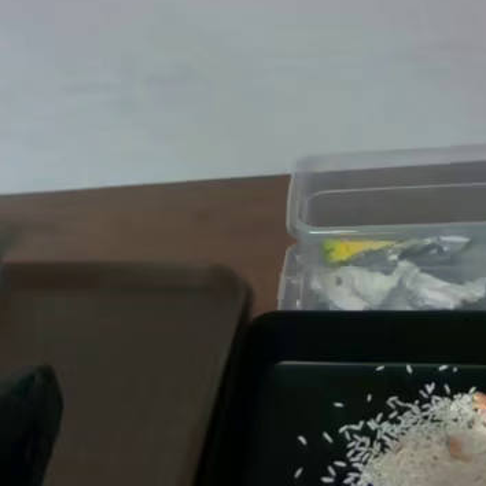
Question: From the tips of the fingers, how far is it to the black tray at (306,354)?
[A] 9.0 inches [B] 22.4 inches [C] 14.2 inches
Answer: A

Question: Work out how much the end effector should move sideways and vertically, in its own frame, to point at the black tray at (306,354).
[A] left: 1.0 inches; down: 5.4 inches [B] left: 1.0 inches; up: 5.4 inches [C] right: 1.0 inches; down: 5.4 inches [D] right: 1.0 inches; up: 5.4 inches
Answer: C

